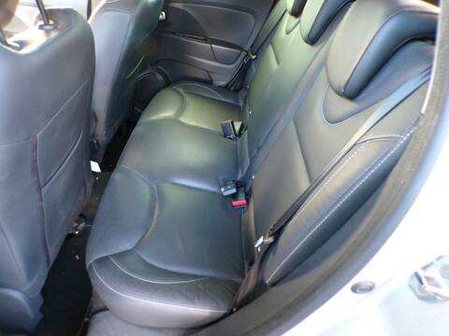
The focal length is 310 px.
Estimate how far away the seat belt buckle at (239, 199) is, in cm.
115.0
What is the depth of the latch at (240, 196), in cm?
115.0
